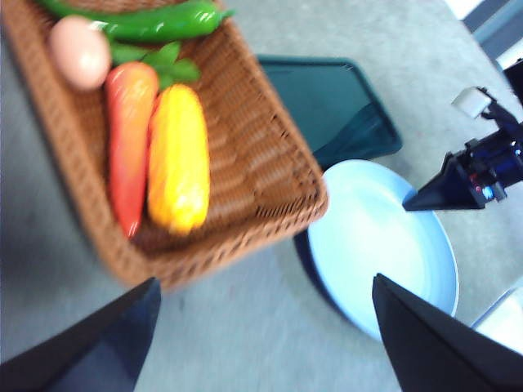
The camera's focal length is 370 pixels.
Hit the corn sideways toward the nearest side edge of the frame. Which way is that, left or right?
left
In a vertically flipped version of this photo, is the corn on the right or left?
left
Cutting away the image from the top down, is the corn gone before the green pepper seen at column 154, row 20?
no
